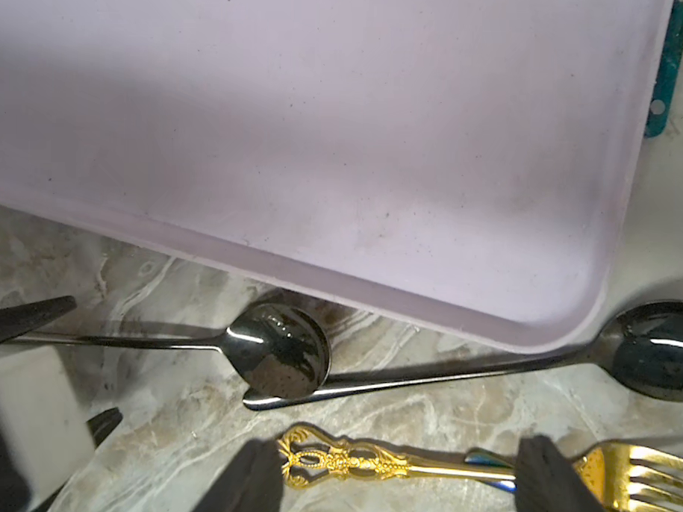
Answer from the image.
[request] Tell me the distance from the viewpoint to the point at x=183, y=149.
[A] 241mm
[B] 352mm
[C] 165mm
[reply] [A]
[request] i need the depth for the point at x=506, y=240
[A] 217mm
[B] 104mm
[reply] [A]
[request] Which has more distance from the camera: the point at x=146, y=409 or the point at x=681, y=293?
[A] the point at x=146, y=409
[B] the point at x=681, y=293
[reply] [A]
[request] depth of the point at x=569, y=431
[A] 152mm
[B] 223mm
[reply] [B]
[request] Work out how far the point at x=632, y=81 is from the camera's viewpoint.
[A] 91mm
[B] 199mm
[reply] [B]
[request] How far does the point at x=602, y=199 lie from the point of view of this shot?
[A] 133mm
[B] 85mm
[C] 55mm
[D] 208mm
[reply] [D]
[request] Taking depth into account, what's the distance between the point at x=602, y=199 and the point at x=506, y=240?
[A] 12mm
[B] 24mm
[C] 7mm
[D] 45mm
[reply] [D]
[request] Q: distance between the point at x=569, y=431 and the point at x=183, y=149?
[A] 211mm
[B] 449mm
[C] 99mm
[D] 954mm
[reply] [A]
